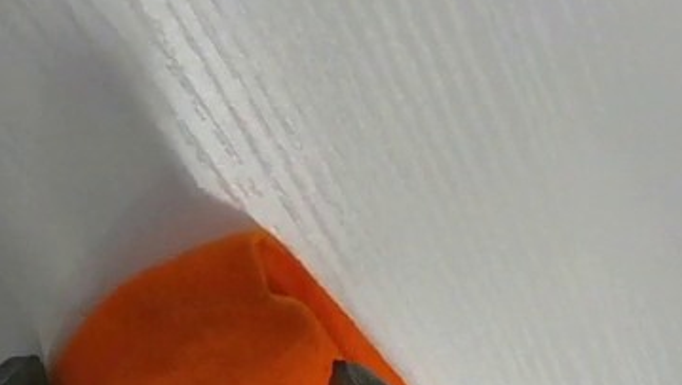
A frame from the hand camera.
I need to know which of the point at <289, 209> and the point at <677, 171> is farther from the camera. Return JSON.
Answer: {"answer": "point at <677, 171>"}
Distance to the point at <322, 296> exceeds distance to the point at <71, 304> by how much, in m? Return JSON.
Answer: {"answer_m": 0.021}
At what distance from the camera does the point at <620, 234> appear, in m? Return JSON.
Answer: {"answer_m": 0.190}
